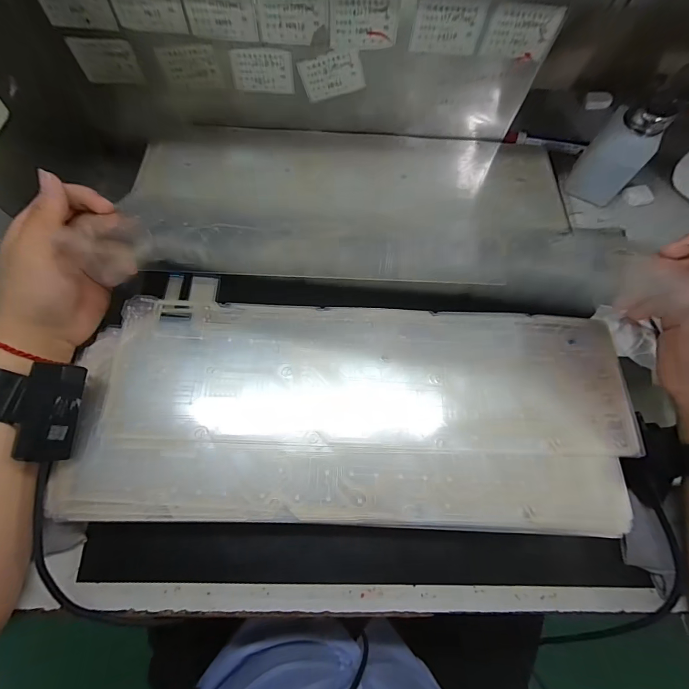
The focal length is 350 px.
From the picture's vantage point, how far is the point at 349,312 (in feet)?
1.053

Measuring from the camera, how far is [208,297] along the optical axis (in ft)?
1.052

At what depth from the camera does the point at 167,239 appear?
242 millimetres

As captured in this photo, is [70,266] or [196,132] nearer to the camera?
[70,266]

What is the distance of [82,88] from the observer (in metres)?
0.387

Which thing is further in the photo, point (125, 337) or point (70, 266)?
point (125, 337)

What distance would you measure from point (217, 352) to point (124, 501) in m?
0.130

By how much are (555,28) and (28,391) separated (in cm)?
51.7

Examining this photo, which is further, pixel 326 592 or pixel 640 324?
pixel 640 324

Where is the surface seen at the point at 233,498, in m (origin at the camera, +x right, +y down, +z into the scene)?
(-0.084, 0.117, 0.258)

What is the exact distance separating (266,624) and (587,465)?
38.3cm

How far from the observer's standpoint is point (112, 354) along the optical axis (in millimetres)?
295

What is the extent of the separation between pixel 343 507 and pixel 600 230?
0.435 metres

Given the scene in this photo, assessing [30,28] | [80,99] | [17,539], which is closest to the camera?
[17,539]

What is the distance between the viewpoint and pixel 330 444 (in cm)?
27.5

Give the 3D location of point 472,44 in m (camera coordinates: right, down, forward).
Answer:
(0.115, -0.269, 0.339)

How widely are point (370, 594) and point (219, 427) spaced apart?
0.181 metres

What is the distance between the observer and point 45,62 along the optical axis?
346mm

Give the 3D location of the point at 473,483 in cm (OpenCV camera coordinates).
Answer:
(10.0, 11.0, 27.2)

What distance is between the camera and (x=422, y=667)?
1.337 ft

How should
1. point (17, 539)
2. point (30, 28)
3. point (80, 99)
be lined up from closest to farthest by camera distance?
point (17, 539), point (30, 28), point (80, 99)

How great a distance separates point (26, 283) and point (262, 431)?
0.198m

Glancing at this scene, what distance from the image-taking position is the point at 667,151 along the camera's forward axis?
533mm
